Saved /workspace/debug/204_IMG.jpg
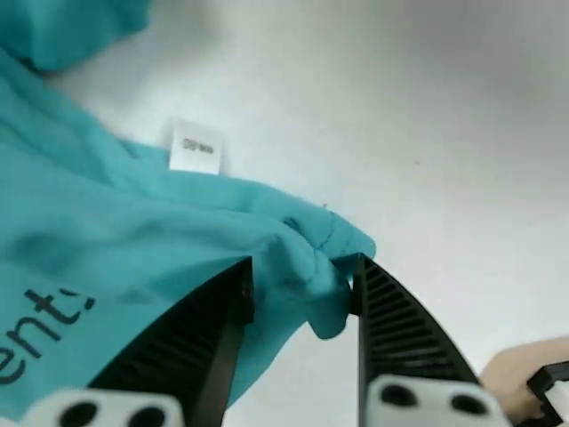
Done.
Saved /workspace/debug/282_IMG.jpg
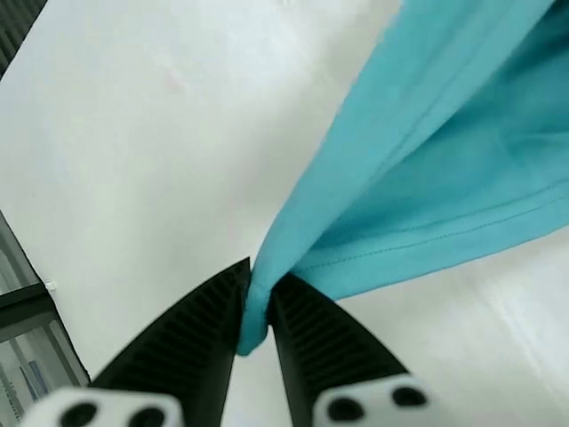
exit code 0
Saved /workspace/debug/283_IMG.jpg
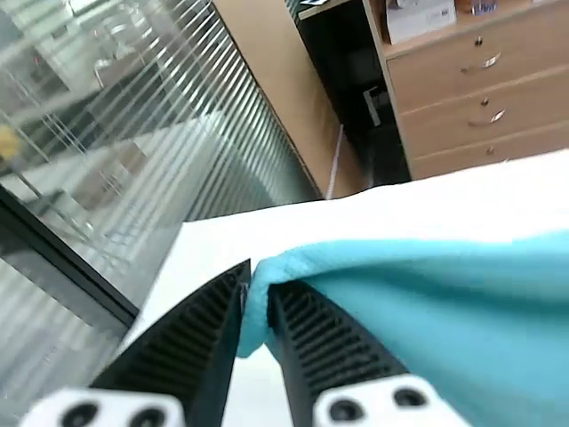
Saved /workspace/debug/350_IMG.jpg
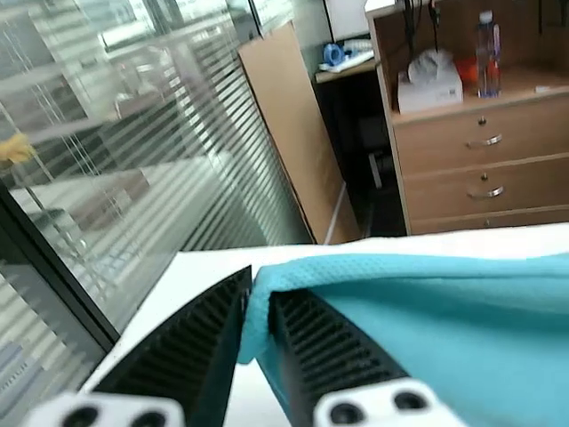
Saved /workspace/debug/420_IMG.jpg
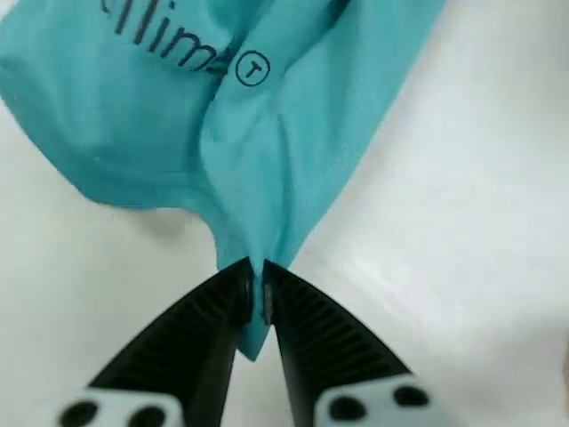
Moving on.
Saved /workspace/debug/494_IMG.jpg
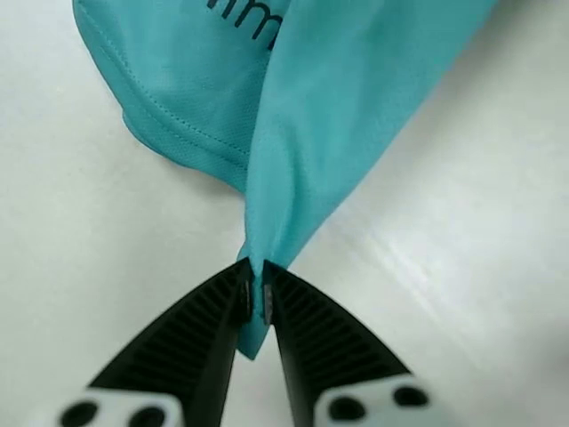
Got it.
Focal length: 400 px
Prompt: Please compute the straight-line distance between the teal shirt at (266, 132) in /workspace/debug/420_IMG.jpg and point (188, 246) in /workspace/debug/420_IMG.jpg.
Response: 90 mm

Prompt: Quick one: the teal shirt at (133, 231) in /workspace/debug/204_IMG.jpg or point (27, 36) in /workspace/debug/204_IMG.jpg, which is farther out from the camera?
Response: the teal shirt at (133, 231) in /workspace/debug/204_IMG.jpg

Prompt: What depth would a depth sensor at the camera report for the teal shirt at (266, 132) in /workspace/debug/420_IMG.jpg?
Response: 159 mm

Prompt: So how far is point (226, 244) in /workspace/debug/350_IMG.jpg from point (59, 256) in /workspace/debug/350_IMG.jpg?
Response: 472 mm

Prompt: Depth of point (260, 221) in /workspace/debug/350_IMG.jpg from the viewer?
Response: 1245 mm

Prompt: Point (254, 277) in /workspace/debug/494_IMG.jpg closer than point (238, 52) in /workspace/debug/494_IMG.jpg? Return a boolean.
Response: true

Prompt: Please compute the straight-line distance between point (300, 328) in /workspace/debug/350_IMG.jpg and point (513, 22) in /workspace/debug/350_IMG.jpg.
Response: 1557 mm

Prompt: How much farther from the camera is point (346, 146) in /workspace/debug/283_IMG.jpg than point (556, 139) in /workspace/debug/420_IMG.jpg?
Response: 1788 mm

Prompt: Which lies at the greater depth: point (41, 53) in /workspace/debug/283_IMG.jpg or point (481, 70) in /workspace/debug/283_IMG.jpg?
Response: point (481, 70) in /workspace/debug/283_IMG.jpg

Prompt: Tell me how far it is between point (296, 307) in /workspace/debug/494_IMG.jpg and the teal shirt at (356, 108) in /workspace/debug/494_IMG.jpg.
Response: 87 mm

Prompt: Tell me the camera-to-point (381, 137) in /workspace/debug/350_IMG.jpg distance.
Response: 2220 mm

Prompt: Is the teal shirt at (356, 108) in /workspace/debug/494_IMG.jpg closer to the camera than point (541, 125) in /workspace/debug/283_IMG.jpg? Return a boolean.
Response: true

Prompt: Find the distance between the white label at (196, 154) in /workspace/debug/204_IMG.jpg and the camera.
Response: 130 mm

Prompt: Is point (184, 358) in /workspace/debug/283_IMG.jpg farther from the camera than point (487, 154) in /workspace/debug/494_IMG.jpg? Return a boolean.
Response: false

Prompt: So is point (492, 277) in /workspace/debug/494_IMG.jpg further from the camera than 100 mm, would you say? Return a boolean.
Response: true

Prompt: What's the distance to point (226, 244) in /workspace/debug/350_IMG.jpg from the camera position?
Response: 1060 mm

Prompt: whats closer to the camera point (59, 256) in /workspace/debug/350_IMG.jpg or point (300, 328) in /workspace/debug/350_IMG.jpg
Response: point (300, 328) in /workspace/debug/350_IMG.jpg

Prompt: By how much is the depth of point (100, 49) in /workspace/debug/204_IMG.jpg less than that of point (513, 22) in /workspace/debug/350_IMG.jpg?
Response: 1194 mm

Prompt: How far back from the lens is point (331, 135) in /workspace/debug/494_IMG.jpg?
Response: 158 mm

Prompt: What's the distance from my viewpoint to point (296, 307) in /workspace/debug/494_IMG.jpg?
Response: 108 mm

